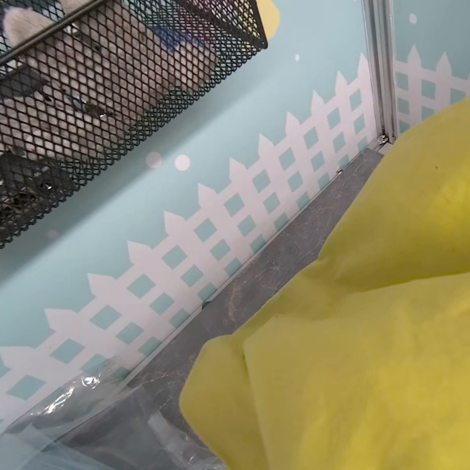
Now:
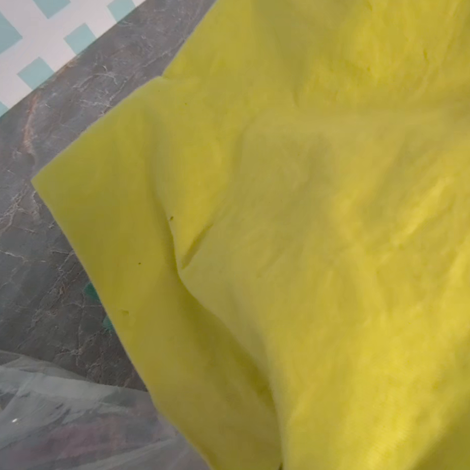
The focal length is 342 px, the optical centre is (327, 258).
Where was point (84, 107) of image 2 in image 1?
[262, 290]
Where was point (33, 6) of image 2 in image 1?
[239, 233]
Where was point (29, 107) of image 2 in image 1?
[231, 290]
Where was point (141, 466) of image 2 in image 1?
out of view
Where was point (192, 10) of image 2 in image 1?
[324, 222]
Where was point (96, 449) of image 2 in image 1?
out of view
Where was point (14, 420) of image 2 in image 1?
out of view
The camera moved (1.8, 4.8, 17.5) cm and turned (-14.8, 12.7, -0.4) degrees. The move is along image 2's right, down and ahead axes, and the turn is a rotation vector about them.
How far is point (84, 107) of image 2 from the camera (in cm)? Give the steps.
In image 1: (262, 290)
Lens distortion: small, but non-square pixels can throw off triangulation
Depth by eye ≈ 34.3 cm
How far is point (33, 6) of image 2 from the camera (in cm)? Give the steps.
In image 1: (239, 233)
Lens distortion: small, but non-square pixels can throw off triangulation
Depth by eye ≈ 34.0 cm
